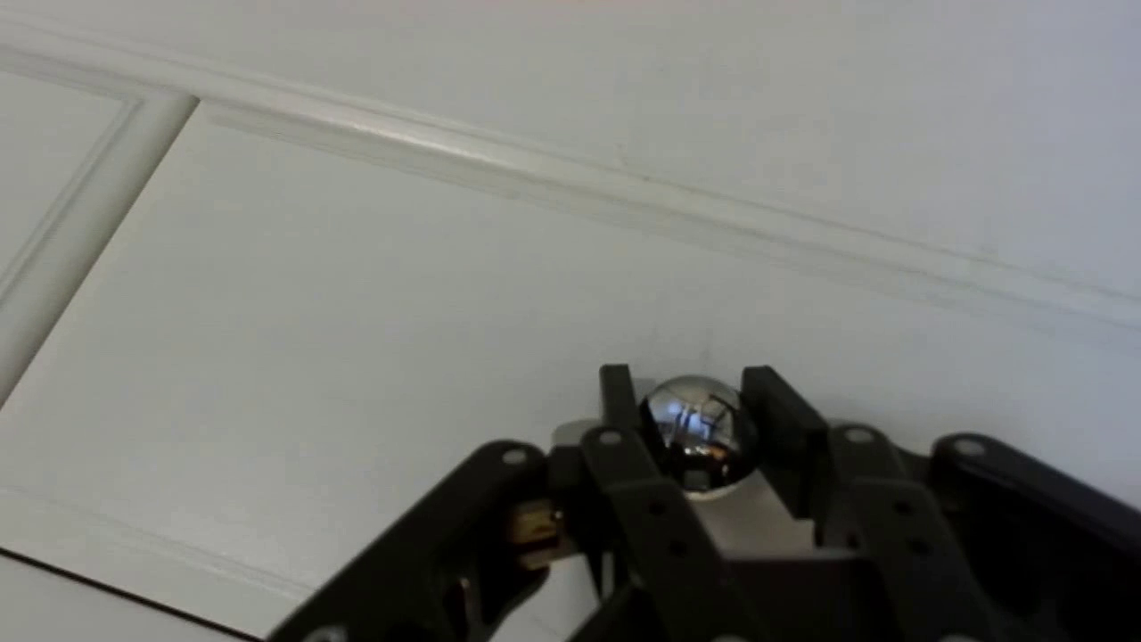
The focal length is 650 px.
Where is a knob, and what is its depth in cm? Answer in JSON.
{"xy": [701, 428], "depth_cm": 16.0}
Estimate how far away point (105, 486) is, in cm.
18.3
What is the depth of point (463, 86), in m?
0.231
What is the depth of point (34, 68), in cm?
23.7
